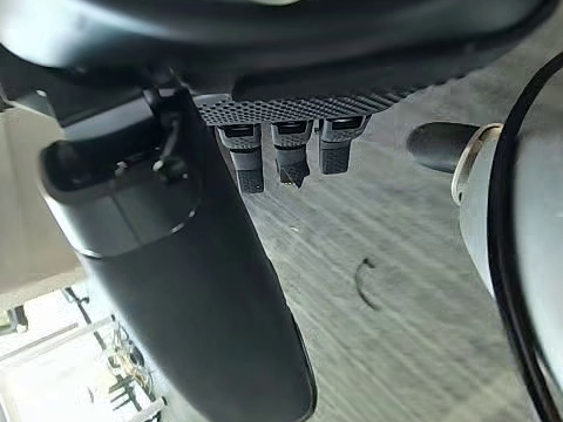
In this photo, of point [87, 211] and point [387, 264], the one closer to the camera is point [87, 211].
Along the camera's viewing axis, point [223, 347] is 83 millimetres out.
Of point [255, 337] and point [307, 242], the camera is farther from point [307, 242].
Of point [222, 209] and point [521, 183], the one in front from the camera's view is point [222, 209].
